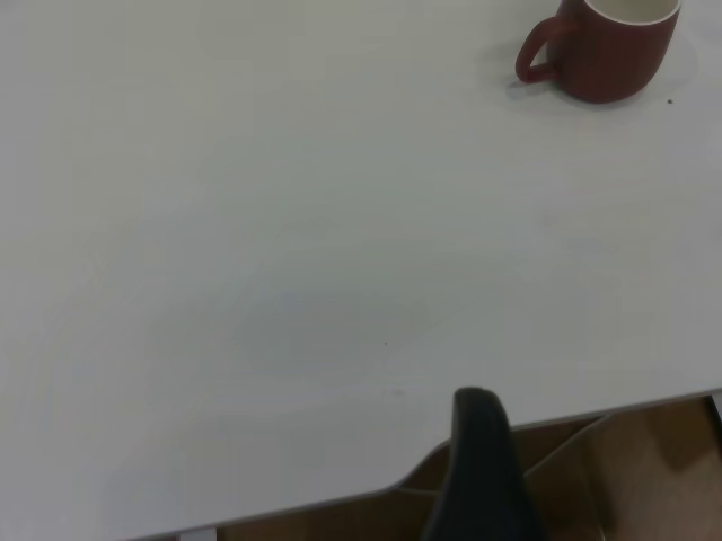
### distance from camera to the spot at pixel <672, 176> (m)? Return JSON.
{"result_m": 0.556}

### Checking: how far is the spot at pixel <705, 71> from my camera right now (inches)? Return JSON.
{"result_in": 23.7}

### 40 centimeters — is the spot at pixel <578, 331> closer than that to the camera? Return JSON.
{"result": false}

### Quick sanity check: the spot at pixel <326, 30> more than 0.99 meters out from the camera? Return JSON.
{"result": false}

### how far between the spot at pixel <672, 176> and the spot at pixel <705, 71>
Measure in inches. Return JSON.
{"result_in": 4.7}

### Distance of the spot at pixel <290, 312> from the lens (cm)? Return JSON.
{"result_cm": 49.8}

